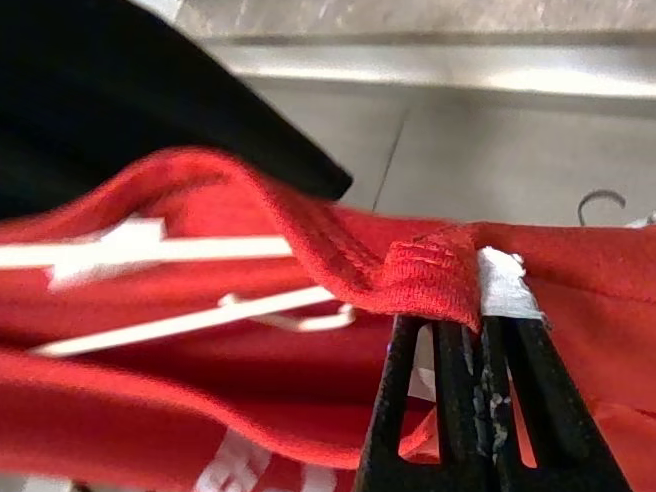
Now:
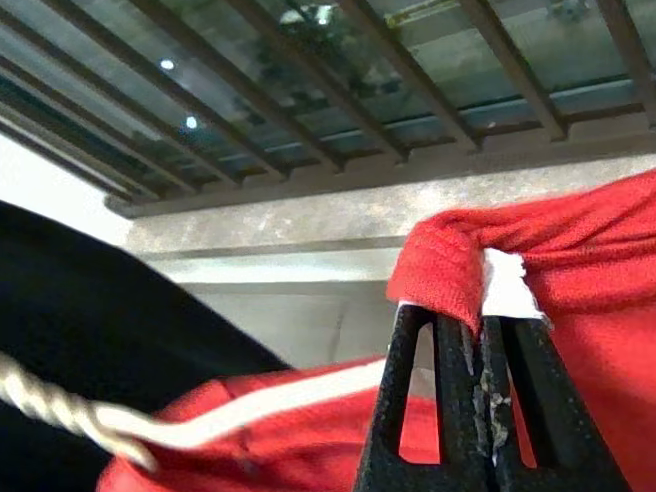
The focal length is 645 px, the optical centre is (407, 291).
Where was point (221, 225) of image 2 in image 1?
[277, 9]
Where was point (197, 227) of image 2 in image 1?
[251, 10]
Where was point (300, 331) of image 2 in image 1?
[359, 137]
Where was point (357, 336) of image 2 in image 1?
[416, 146]
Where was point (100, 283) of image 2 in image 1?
[131, 51]
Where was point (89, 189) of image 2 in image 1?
out of view
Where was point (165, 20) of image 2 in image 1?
out of view
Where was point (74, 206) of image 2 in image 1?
out of view
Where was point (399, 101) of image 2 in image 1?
out of view
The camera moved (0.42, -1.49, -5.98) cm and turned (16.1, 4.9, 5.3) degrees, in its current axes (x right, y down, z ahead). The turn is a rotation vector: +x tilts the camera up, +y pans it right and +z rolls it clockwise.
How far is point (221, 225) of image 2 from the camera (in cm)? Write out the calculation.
Same point in image 1: (277, 9)
Lens distortion: small
Corrected for the turn = (277, 9) rotated by (-16.1, -4.9, -5.3) degrees = (214, 217)
Parallax in y = 217 − 225 = -8 px, too small to triangulate
Depth ≈ 136.0 cm
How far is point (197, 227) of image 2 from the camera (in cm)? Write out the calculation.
Same point in image 1: (251, 10)
Lens distortion: small
Corrected for the turn = (251, 10) rotated by (-16.1, -4.9, -5.3) degrees = (189, 219)
Parallax in x = 189 − 197 = -8 px, too small to triangulate
Depth ≈ 141.1 cm
